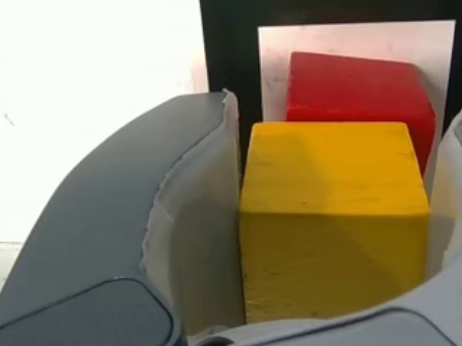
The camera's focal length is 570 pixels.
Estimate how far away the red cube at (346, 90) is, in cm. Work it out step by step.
True size ≈ 4.7 cm
Endpoints: (290, 69), (436, 125)
Size in the image = √((436 − 290)² + (125 − 69)²) = 156 px
Depth = focal length × true size / size in the image = 570 × 4.7 / 156 = 17.2 cm
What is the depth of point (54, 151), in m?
0.216
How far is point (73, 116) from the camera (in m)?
0.207
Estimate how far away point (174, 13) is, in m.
0.183
